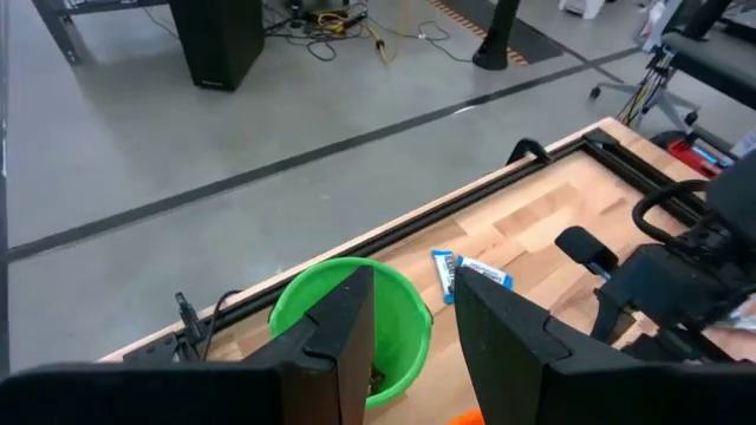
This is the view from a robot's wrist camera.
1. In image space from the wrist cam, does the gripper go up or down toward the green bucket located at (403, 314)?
down
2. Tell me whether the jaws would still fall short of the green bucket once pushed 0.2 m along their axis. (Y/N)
Y.
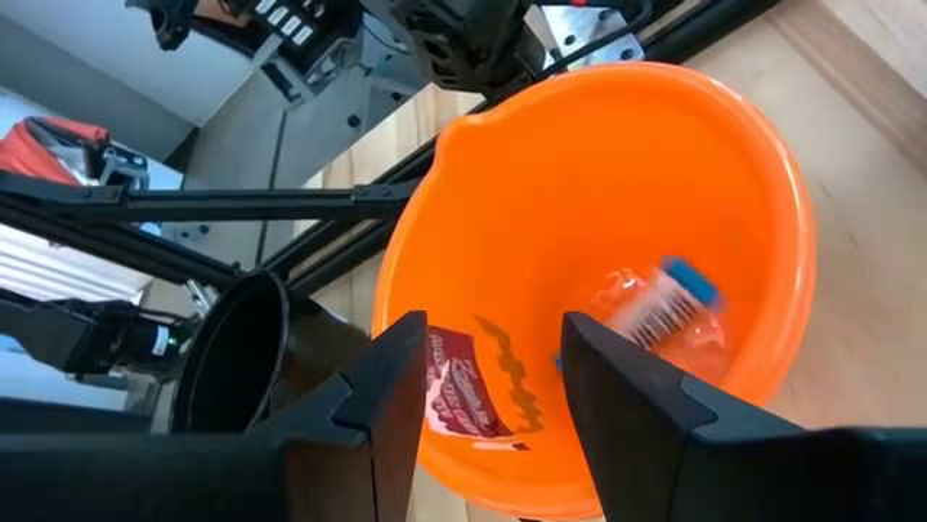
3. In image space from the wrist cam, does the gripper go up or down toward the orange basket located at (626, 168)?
up
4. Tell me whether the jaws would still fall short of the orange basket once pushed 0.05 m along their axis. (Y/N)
Y.
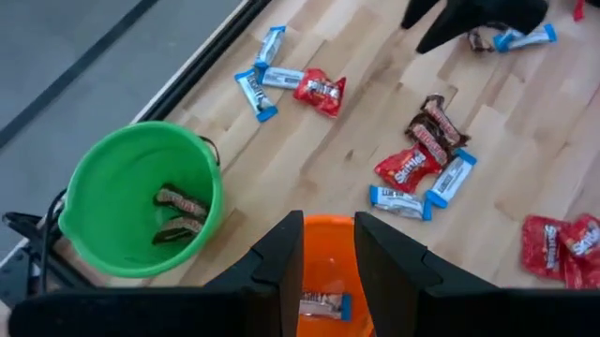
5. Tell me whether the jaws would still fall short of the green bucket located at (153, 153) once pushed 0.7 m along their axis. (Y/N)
N.
